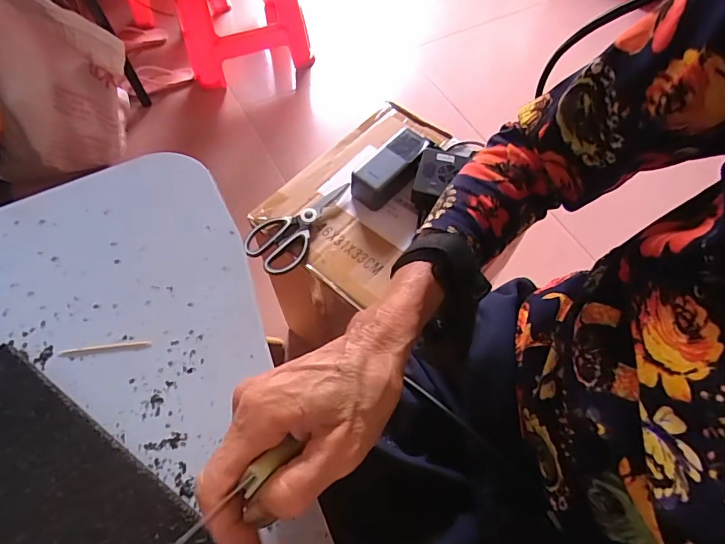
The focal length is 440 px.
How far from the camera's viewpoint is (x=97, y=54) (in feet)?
3.481

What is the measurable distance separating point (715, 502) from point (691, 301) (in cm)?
9.6

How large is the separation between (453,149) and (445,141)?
26 millimetres

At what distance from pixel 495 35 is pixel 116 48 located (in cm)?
152.3

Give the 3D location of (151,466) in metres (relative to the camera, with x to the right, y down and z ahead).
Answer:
(-0.131, 0.121, 0.277)

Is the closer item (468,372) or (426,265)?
(426,265)

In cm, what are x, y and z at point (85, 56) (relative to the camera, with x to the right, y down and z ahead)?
(-65.7, -51.2, 105.5)

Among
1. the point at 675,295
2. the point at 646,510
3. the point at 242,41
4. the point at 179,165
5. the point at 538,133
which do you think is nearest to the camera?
the point at 675,295

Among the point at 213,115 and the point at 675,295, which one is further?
the point at 213,115

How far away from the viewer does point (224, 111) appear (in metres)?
1.571

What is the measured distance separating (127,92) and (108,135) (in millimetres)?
348

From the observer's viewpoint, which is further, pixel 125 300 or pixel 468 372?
pixel 468 372

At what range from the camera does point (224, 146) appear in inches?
62.47

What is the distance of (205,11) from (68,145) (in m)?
0.651

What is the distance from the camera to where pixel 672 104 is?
9.55 inches

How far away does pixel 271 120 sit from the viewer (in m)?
1.656

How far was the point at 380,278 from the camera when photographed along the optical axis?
0.615 metres

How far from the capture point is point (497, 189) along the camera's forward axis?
1.032 ft

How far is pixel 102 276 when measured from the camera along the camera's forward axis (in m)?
0.335

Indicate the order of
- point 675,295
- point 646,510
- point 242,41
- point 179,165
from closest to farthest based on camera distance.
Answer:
point 675,295
point 646,510
point 179,165
point 242,41

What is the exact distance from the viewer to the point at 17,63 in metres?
1.088

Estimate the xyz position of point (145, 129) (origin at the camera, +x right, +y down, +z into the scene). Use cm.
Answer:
(-72.0, -47.2, 147.3)

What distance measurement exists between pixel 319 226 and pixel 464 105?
69.72 inches
